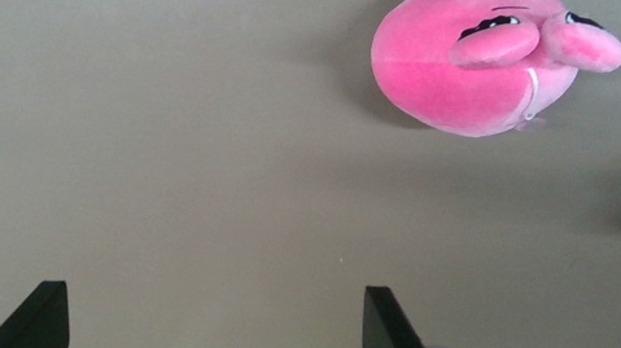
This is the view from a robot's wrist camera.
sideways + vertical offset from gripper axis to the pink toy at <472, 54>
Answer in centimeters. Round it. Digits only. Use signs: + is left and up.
(-18, 10)
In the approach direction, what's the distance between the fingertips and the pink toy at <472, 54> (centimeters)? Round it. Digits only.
23
